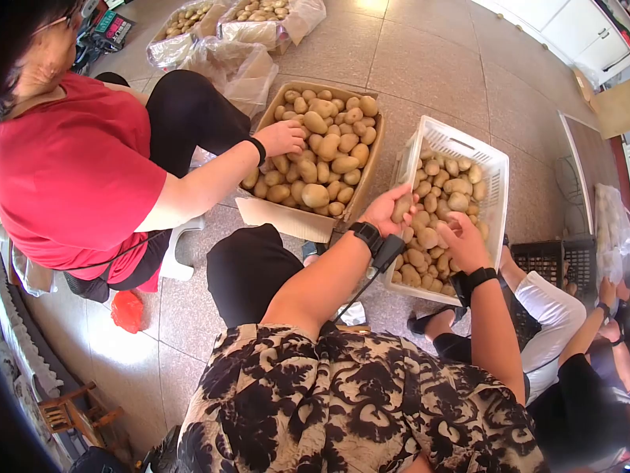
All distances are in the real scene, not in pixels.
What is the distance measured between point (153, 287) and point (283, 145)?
0.546 m

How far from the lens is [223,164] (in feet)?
1.403

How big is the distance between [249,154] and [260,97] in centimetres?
39.0

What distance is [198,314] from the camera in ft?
2.644

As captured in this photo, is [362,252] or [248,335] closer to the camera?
[248,335]

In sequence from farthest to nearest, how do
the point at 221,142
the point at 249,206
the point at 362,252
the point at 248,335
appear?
the point at 249,206 > the point at 221,142 > the point at 362,252 > the point at 248,335

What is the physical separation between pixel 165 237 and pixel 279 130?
0.369 m

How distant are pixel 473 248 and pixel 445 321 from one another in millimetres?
439

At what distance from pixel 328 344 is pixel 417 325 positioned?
0.552 metres

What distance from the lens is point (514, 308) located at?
74.8 centimetres

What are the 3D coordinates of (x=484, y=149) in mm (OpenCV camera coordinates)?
(504, -265, 566)

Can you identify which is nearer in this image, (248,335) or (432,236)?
(248,335)

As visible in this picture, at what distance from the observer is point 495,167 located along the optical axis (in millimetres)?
599

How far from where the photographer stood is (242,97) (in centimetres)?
67.9

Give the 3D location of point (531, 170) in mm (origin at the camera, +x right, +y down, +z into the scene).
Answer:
(1084, -335, 831)

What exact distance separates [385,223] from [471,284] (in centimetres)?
19.7

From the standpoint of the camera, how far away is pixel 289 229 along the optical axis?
70.1 cm

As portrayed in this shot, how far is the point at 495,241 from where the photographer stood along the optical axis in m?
0.535

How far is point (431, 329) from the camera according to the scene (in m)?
0.652

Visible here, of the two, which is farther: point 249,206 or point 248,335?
point 249,206

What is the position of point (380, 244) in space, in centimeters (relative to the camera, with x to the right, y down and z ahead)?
(11.7, 1.6, 42.7)

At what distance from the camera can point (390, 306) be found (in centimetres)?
78.7

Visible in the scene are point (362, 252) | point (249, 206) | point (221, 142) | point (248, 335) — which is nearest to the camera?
point (248, 335)
